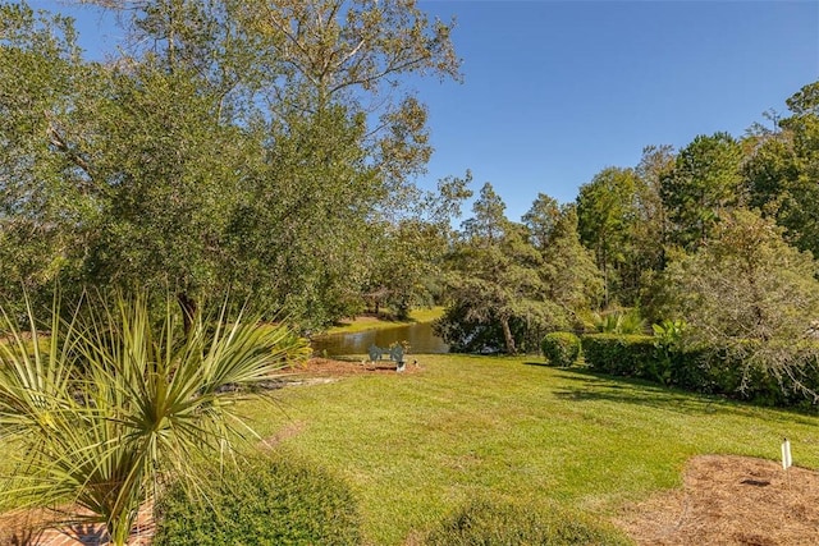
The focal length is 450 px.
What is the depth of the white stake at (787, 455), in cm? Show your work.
Edges: (785, 438), (787, 469)
Real span ≈ 31.2 cm
Apparent span = √((787 − 785)² + (469 − 438)²) = 31 px
Distance = focal length × real span / apparent span = 450 × 31.2 / 31 = 452.9 cm
